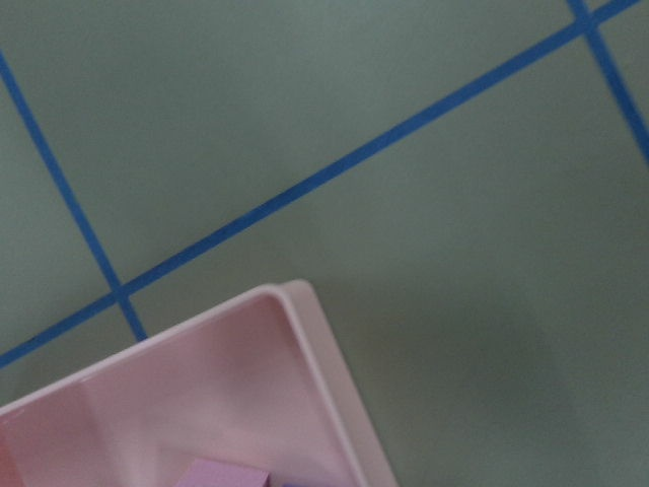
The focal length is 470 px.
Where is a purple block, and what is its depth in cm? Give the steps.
Location: (206, 472)
Opposite edges: (185, 473), (268, 473)
Span in the image = 268 - 185 = 83 px
Real span: about 7.0 cm
Distance from the camera = focal length * real span / span in the image = 470 * 7.0 / 83 = 39.6 cm
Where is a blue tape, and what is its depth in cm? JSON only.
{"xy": [37, 136], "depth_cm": 38.4}
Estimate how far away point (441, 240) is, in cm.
34.1
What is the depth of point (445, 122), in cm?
33.5
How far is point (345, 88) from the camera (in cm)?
34.4
